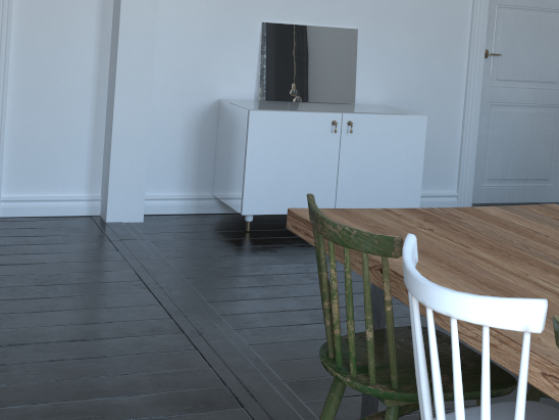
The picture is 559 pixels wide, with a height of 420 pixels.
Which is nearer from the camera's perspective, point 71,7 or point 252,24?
point 71,7

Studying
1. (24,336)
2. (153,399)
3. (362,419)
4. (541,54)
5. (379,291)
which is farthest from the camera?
(541,54)

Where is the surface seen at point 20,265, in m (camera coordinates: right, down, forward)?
(-1.25, 0.26, 4.45)

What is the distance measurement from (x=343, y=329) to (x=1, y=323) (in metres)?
1.39

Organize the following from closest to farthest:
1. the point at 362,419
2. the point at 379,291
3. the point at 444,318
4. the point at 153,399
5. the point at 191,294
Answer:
the point at 444,318 → the point at 362,419 → the point at 379,291 → the point at 153,399 → the point at 191,294

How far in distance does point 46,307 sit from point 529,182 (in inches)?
163

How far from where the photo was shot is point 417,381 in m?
1.95

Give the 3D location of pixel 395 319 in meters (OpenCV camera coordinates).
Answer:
(0.51, 0.47, 4.09)

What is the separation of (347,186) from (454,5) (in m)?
1.66

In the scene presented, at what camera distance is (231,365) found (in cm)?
344

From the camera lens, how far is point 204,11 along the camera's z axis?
5509mm

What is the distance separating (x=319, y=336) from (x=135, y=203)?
198 cm

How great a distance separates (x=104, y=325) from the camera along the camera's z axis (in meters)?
3.75

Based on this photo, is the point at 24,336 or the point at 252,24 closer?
the point at 24,336

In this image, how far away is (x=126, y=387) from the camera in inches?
126

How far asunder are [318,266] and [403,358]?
1.05 feet

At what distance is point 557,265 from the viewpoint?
7.74ft

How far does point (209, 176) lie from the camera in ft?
18.9

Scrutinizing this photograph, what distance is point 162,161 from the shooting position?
563cm

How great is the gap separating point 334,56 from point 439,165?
3.82ft

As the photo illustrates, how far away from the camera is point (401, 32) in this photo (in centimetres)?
607

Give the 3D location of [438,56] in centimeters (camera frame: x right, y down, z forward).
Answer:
(112, -107, 623)

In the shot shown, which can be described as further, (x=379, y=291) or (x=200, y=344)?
(x=200, y=344)
